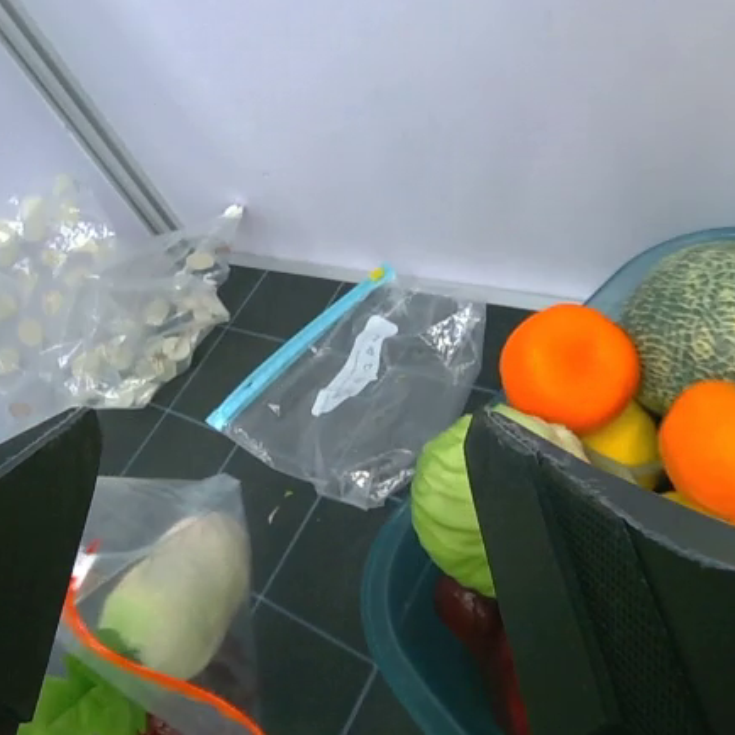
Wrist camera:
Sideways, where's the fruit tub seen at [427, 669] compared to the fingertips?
2.9 inches to the right, roughly.
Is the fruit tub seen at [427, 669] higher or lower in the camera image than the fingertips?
In the camera image, the fruit tub seen at [427, 669] appears lower than the fingertips.
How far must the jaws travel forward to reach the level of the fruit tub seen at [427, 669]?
The fruit tub seen at [427, 669] is 0.4 inches ahead.
